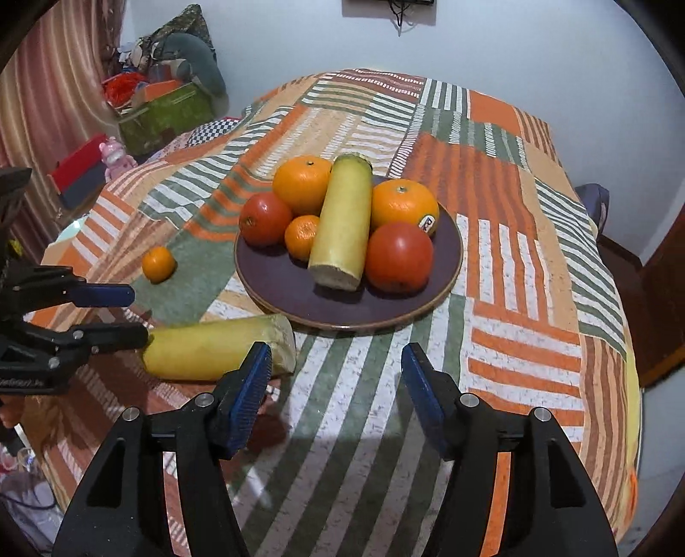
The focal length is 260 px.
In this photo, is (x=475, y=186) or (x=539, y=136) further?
(x=539, y=136)

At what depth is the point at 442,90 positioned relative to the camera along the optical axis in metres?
0.424

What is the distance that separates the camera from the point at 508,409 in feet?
0.422

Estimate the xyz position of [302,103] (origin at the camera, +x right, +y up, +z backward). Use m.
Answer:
(-0.057, 0.318, -0.386)

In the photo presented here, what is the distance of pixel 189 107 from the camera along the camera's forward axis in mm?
1073

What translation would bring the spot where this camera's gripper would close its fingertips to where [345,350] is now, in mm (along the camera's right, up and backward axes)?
(6, -5, -33)

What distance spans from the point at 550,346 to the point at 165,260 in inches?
13.39

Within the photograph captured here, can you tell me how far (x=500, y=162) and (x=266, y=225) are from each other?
36.2cm

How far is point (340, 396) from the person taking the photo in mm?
145

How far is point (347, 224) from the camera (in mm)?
173

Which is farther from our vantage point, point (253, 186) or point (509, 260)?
point (253, 186)

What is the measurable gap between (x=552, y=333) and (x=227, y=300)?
0.869ft

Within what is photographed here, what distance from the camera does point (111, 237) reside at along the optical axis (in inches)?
10.12

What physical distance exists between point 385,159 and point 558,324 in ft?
0.910

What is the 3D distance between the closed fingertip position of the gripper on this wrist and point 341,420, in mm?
42

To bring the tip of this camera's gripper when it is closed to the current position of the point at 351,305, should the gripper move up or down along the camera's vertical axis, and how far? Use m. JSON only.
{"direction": "up", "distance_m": 0.022}

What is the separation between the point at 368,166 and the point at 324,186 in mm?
42

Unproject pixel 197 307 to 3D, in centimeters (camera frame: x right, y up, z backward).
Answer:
(-10.9, -1.9, -19.2)

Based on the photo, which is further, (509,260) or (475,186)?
(475,186)

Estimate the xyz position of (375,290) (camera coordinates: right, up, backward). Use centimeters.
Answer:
(3.0, -0.4, -19.0)

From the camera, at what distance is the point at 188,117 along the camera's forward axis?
109.7cm

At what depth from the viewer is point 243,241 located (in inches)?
8.75

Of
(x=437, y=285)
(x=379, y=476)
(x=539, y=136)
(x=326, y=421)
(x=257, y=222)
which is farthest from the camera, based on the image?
(x=539, y=136)

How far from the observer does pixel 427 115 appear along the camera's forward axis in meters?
0.381

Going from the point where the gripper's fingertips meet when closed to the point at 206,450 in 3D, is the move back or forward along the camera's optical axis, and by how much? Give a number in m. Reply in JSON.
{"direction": "back", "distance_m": 0.077}

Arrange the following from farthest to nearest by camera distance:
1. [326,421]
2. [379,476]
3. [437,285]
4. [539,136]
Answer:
[539,136] > [437,285] > [326,421] > [379,476]

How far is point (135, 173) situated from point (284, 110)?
265 millimetres
